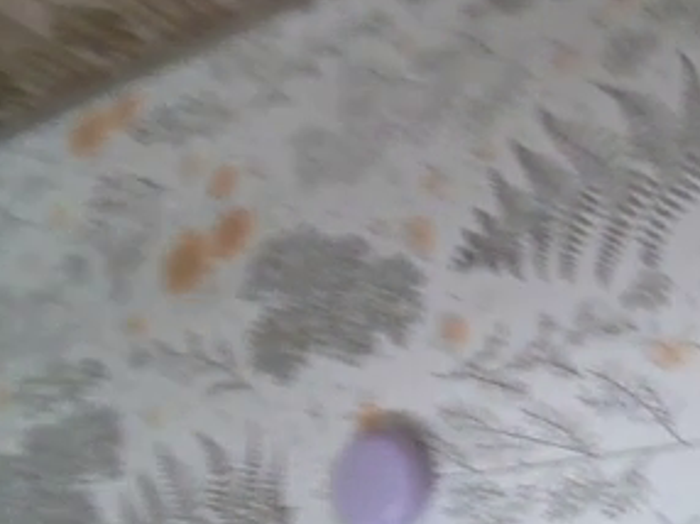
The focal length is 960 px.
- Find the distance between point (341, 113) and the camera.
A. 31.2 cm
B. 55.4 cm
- B
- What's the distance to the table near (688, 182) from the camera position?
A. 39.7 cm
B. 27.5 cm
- A
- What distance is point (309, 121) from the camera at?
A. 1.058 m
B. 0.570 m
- B
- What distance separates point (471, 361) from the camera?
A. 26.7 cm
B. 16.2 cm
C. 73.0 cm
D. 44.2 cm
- D
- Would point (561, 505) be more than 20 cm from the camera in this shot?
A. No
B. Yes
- B
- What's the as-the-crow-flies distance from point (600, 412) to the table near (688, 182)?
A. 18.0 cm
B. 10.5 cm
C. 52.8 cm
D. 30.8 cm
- B
